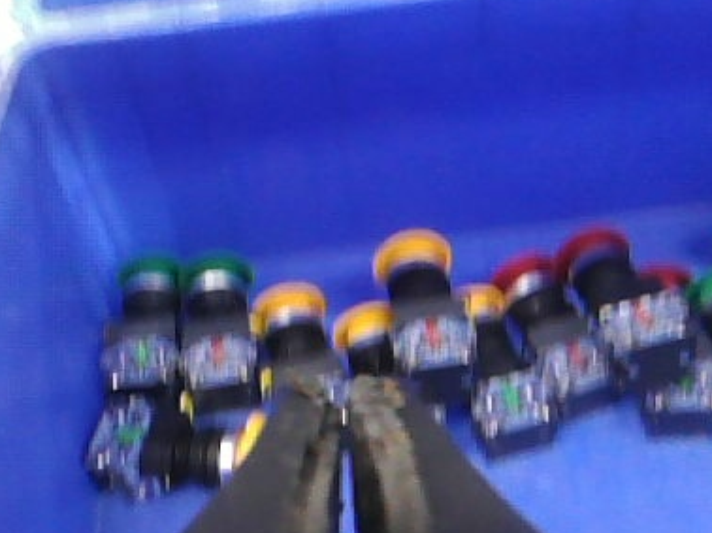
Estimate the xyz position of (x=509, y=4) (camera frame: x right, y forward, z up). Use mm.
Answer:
(68, 407, 116)

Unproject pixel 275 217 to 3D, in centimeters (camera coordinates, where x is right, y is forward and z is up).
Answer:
(-4.2, 48.5, 2.6)

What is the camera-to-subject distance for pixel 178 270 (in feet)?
1.555

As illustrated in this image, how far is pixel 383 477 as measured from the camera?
0.093m

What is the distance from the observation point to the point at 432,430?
0.102 meters

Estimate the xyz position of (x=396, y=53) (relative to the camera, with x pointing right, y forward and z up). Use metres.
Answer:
(0.018, 0.419, 0.097)

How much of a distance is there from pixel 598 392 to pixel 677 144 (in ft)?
0.469

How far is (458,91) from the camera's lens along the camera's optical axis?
438mm

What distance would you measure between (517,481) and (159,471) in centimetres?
15.7

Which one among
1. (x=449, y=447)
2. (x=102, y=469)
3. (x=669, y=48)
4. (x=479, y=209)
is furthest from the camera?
(x=479, y=209)

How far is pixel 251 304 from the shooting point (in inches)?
19.26

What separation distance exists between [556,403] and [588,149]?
0.446 feet

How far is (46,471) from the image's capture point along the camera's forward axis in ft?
1.179

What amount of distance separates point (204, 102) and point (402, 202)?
12.0 centimetres

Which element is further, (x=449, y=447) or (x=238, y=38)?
(x=238, y=38)

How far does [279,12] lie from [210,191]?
0.106 metres

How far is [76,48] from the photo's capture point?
1.316ft

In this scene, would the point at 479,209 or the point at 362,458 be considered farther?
the point at 479,209

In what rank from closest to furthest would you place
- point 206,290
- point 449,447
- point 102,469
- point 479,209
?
point 449,447 < point 102,469 < point 206,290 < point 479,209

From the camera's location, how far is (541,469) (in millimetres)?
419

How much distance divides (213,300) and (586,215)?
20.8 cm

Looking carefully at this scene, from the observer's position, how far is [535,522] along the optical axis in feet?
1.321

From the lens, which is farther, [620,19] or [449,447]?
[620,19]
